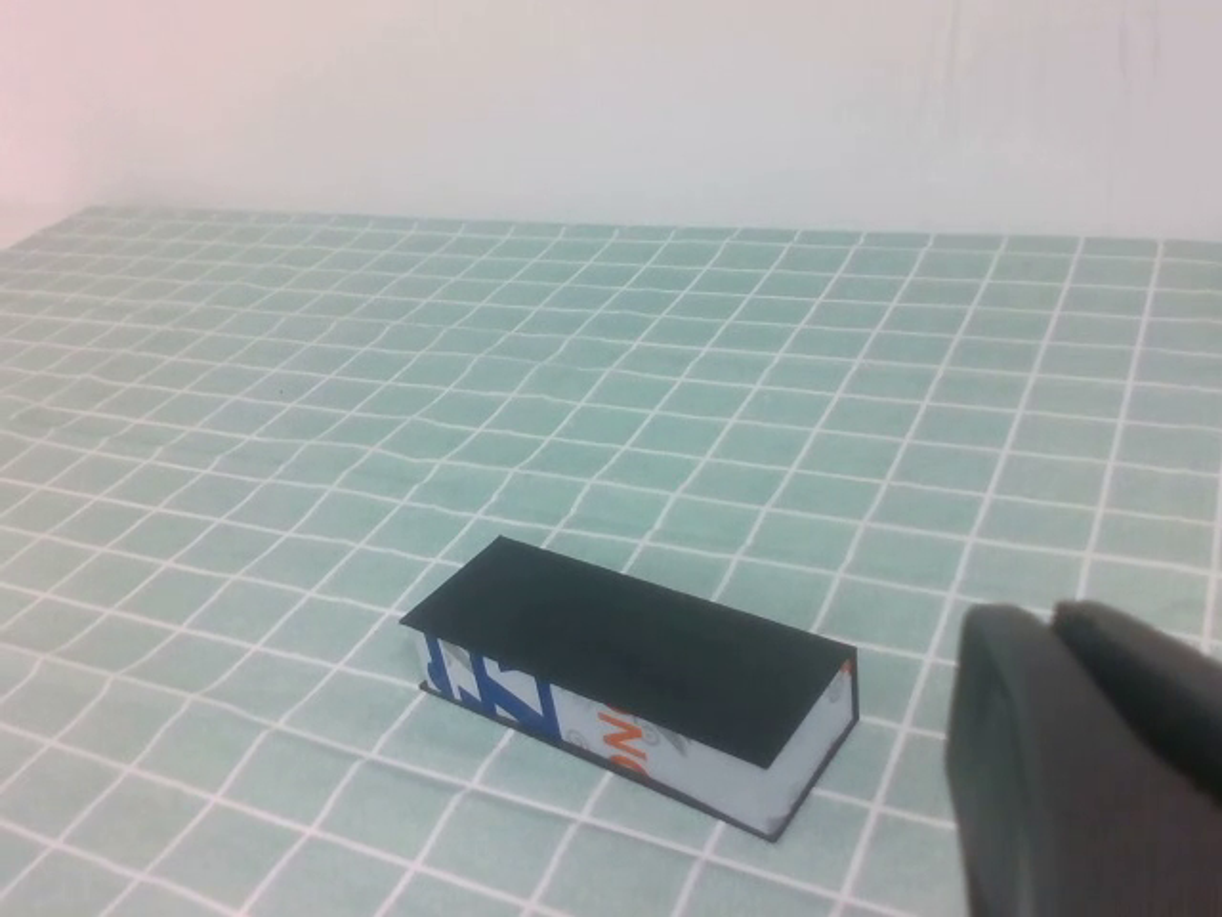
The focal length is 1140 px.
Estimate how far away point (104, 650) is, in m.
0.54
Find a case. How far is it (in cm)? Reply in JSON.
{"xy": [631, 677], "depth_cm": 42.3}
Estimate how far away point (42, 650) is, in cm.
54.7
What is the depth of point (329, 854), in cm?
42.0
